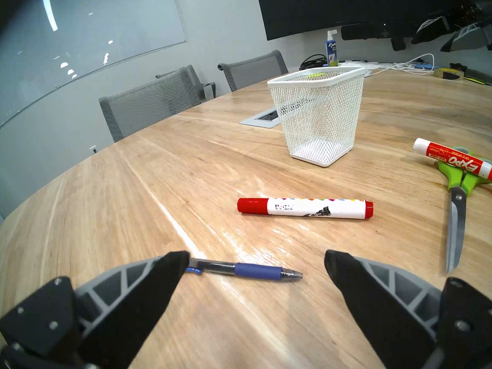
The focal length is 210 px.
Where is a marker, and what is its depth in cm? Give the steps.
Position in the image: (323, 208)
Endpoints: (237, 203), (373, 209)
Span in pixels = √((373 - 237)² + (209 - 203)²) = 136 px
Real span ≈ 13.5 cm
Depth = focal length · real span / span in pixels = 210 · 13.5 / 136 = 20.8 cm
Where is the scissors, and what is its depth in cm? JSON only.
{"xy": [463, 181], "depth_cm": 18.5}
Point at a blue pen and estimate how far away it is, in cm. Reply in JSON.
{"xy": [197, 265], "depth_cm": 18.3}
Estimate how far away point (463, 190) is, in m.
0.177
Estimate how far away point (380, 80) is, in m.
0.624
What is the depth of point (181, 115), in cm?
80.6
